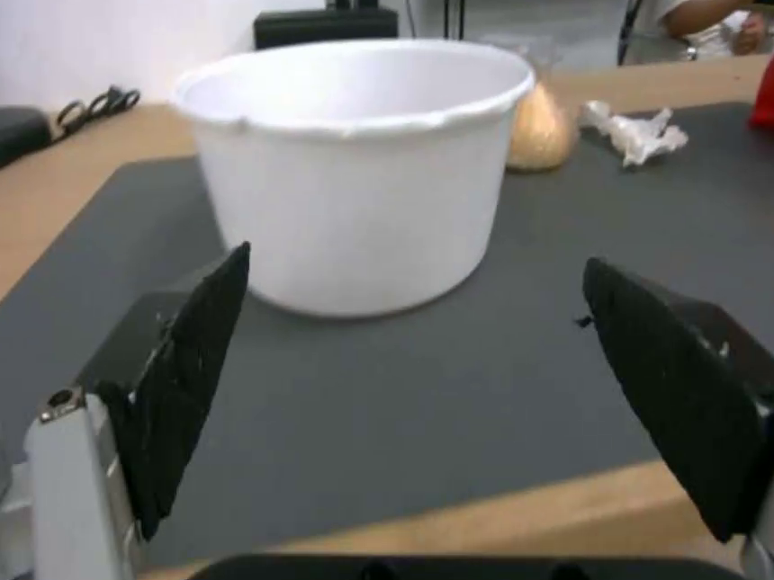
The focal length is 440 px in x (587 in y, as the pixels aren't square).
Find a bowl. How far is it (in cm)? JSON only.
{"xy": [355, 170], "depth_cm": 20.9}
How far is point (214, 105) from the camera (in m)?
0.31
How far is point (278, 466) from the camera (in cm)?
18.6
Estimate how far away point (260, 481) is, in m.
0.18
